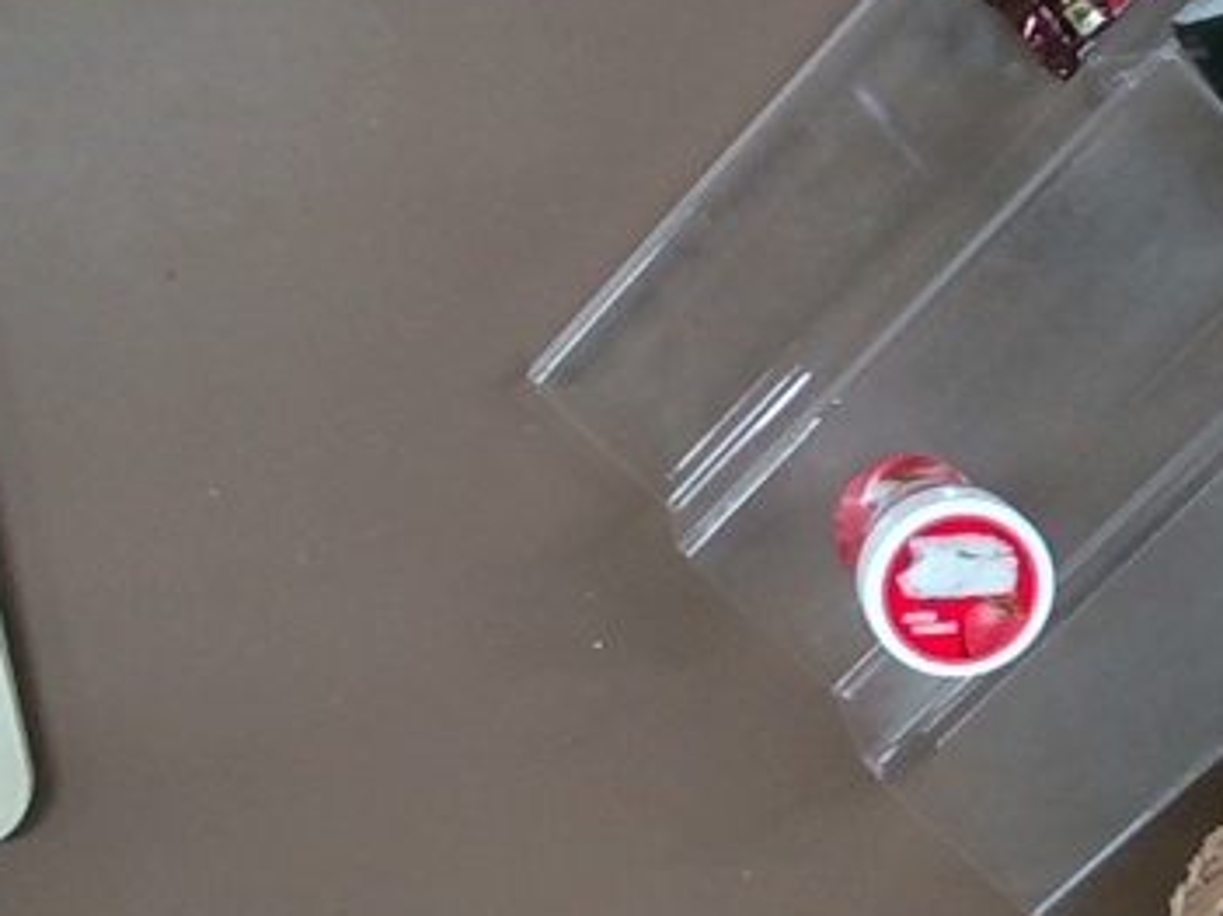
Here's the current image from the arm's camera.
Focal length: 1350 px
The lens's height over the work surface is 550mm.
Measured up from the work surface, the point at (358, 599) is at 0mm.
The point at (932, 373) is 84mm above the work surface.
